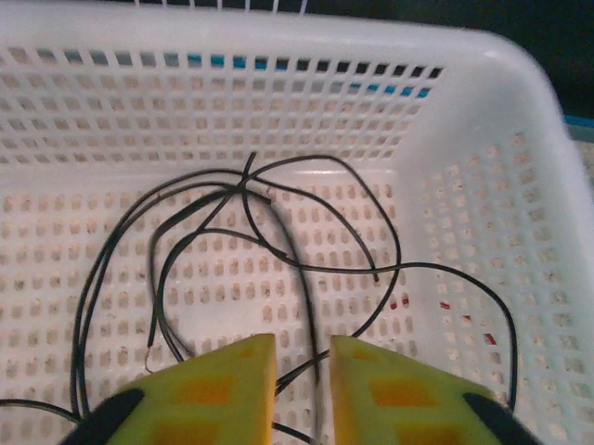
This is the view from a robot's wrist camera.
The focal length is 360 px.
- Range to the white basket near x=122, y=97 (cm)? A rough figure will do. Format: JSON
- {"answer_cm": 18}
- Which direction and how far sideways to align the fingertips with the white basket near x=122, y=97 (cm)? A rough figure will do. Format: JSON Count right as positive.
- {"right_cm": -9}
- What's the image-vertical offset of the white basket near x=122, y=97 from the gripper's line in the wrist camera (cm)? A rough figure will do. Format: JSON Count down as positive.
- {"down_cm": -5}
